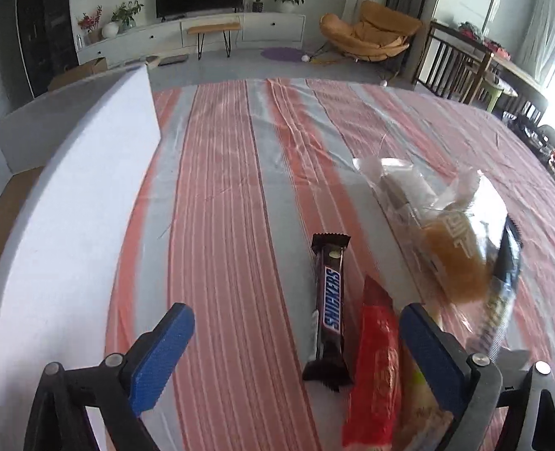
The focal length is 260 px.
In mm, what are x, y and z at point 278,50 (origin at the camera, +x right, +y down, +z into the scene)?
(-24, -1686, 2057)

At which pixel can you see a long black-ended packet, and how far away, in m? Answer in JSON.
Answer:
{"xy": [500, 288], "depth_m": 0.122}

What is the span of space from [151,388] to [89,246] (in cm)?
12.1

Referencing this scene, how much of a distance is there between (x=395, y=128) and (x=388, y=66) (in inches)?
92.99

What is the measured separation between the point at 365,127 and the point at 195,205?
0.250 meters

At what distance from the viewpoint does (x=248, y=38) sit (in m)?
2.001

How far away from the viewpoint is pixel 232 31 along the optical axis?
1899 millimetres

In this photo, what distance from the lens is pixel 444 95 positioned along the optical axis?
1609 mm

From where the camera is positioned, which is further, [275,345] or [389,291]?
[389,291]

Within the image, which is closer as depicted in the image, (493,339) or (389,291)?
(493,339)

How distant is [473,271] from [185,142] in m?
0.311

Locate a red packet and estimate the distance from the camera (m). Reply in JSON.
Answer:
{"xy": [375, 379], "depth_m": 0.119}

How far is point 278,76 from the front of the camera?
1629mm

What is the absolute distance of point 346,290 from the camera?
18.2 centimetres

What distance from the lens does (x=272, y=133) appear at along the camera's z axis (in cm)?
29.6

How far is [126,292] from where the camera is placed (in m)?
0.168

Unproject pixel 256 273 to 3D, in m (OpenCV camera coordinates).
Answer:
(-0.016, 0.035, 0.186)

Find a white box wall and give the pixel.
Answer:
(71, 238)

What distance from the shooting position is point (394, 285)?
18.5cm

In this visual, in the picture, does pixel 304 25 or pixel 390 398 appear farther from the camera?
pixel 304 25
